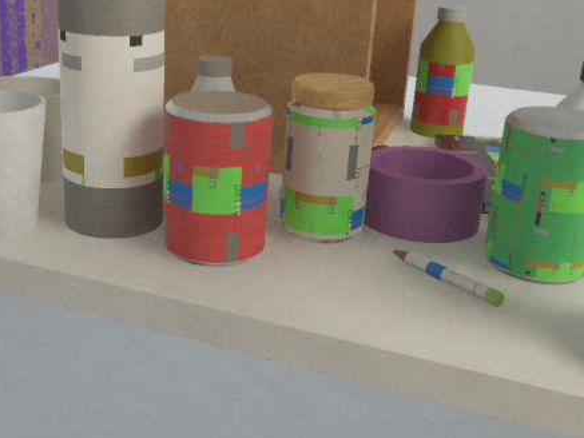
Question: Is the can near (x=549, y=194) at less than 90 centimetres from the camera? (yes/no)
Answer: yes

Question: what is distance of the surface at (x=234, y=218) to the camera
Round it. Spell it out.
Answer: fifty-six centimetres

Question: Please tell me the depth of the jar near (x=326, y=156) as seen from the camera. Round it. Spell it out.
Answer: fifty-nine centimetres

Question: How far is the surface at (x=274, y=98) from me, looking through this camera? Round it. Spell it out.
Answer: seventy-four centimetres

